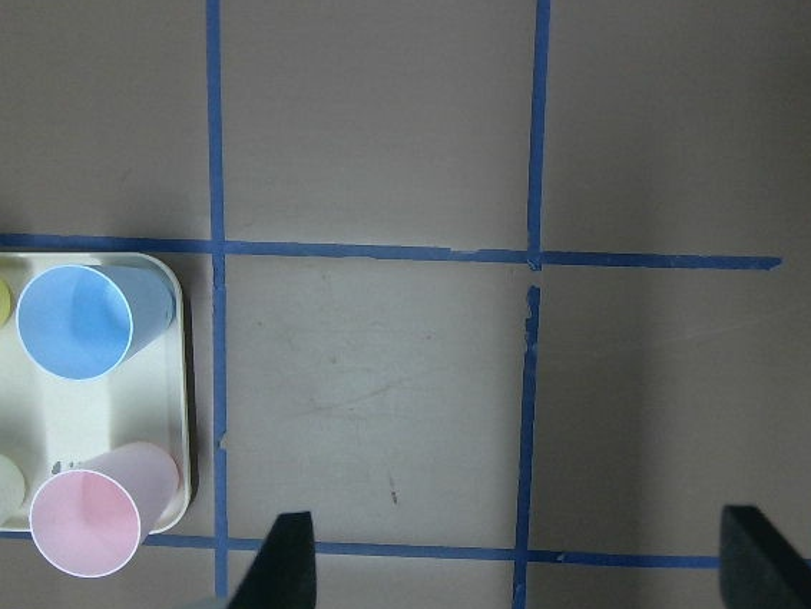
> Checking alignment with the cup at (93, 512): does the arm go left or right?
Left, judging by the image.
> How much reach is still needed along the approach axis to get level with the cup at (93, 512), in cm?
29.9 cm more.
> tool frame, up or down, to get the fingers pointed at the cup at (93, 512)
Move down.
